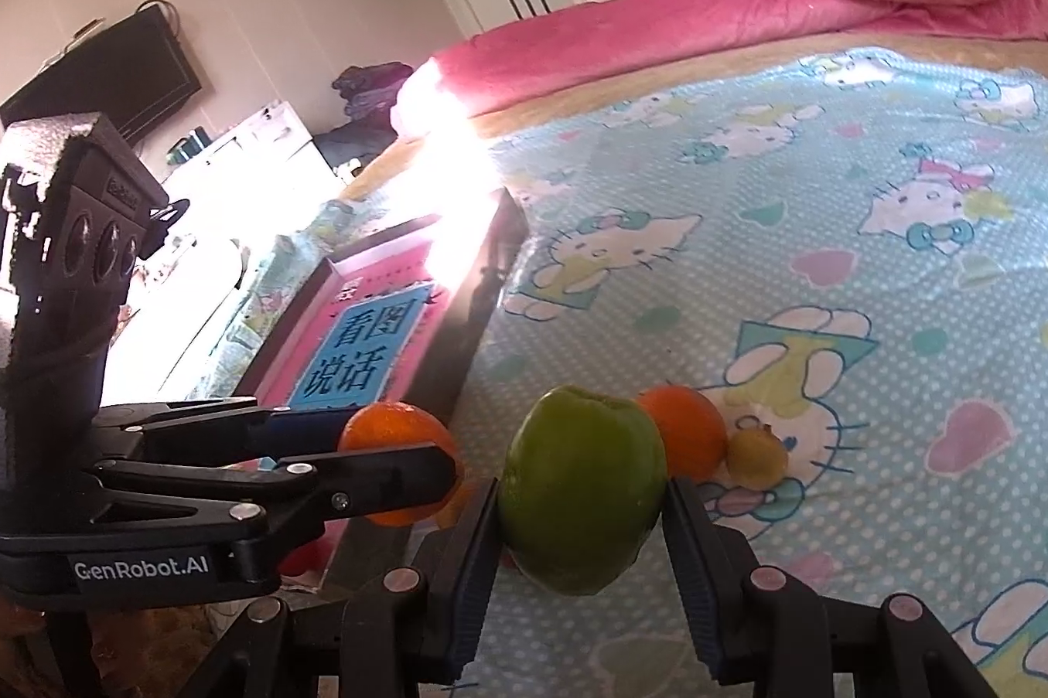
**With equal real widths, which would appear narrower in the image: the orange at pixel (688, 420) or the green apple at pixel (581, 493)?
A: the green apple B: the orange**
B: the orange

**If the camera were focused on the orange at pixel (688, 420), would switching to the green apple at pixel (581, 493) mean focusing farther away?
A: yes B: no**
B: no

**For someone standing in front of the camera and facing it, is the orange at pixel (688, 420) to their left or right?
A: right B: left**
B: left

